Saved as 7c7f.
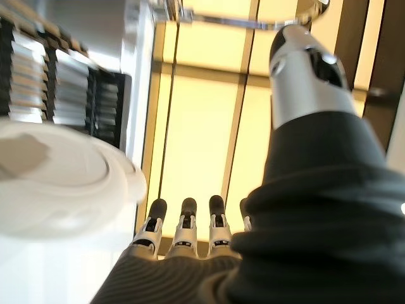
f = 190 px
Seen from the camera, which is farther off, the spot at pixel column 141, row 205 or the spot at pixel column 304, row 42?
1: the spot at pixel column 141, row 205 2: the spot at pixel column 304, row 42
1
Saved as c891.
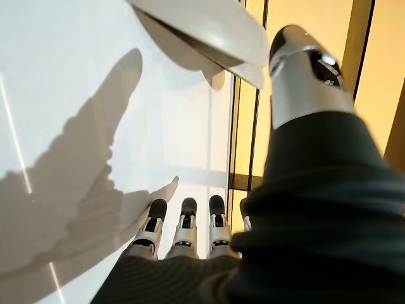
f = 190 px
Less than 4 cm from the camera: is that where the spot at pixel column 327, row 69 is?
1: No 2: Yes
1
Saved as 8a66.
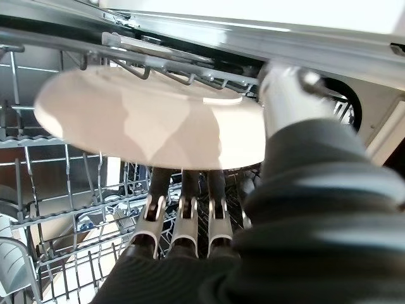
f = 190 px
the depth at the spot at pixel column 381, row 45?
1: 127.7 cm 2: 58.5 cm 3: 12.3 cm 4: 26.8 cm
3
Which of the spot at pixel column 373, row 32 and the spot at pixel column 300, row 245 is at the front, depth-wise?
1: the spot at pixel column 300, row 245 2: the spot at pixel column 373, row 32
1
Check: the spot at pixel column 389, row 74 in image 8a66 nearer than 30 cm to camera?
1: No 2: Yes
2
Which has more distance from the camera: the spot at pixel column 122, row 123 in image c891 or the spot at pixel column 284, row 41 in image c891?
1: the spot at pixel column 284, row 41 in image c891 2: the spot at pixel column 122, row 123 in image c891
2
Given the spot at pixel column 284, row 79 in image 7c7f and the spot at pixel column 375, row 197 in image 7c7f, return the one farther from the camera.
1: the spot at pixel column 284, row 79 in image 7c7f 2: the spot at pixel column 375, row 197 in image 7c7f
1
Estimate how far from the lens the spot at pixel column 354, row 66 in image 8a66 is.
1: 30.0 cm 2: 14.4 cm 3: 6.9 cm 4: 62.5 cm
2
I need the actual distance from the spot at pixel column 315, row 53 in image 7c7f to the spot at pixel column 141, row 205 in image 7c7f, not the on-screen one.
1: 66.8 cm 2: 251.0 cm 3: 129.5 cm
1
